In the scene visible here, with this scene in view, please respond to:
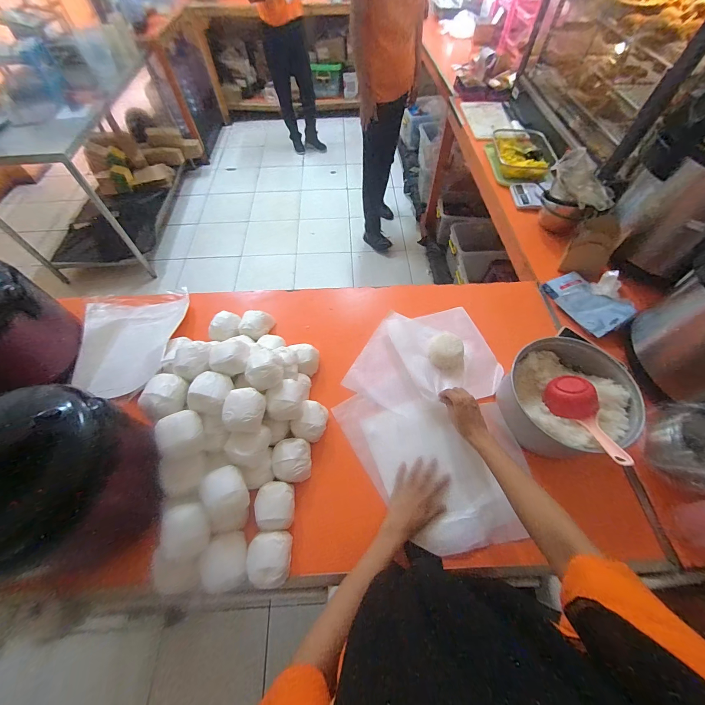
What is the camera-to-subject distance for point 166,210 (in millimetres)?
2304

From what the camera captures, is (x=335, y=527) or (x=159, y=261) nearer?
(x=335, y=527)

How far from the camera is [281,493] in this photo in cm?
56.4

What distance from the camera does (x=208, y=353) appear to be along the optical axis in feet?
2.07

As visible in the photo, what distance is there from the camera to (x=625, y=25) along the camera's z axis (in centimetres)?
99.1

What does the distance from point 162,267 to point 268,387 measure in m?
2.15

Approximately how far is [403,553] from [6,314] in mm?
900

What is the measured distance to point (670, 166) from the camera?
0.78 metres

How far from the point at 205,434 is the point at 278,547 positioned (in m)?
0.23

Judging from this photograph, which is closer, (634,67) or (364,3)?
(634,67)

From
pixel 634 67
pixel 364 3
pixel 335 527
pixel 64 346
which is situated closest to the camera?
pixel 335 527

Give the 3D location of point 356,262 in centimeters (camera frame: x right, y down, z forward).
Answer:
(3.1, -67.9, 229.8)

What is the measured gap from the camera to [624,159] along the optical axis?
95.3 centimetres

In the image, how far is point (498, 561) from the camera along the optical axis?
0.52m

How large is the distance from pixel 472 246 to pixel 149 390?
2.09m

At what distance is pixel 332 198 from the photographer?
2.58 metres

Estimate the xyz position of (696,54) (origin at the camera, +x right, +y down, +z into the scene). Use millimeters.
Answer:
(840, -730, 742)

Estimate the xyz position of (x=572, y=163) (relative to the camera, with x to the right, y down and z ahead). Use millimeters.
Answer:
(686, -590, 944)

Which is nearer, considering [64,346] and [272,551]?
[272,551]

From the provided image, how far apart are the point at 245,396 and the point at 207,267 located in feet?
7.12

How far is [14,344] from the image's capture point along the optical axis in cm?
61.7

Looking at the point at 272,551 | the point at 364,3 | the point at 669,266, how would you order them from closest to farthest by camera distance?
the point at 272,551, the point at 669,266, the point at 364,3

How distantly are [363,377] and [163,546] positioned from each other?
0.55 meters
